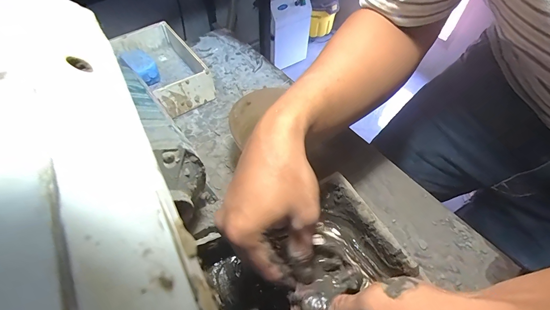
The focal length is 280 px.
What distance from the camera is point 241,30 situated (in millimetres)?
1458

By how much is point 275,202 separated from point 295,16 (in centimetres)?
145.3

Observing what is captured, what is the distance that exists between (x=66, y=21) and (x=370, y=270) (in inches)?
14.55

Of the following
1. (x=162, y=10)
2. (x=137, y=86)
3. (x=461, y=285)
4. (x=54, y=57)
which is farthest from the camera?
(x=162, y=10)

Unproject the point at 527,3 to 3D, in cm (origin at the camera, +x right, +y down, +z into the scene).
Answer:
(20.2, -12.1, 22.7)

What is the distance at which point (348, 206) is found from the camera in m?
0.365

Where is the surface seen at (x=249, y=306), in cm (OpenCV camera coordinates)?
(-3.0, 18.1, 33.9)

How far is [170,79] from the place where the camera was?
56.2 cm

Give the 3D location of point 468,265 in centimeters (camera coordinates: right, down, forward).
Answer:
(25.0, 14.3, 36.6)

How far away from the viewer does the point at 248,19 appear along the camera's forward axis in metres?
1.451

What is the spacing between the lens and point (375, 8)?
321 mm

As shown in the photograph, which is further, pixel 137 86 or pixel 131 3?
pixel 131 3

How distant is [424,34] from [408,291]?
29.7 centimetres

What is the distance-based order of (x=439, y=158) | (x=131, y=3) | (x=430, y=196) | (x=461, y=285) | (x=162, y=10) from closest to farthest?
(x=461, y=285) → (x=430, y=196) → (x=439, y=158) → (x=131, y=3) → (x=162, y=10)

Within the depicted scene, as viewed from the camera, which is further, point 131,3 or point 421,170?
point 131,3

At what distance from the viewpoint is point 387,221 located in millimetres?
402

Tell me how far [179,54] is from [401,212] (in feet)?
1.667

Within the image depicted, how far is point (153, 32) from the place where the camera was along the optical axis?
0.562 metres

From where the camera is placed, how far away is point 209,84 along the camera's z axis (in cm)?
49.9

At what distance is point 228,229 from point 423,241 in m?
0.297

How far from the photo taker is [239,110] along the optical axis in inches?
16.25

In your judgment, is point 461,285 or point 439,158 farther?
point 439,158

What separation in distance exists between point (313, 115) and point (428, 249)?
26.2 cm
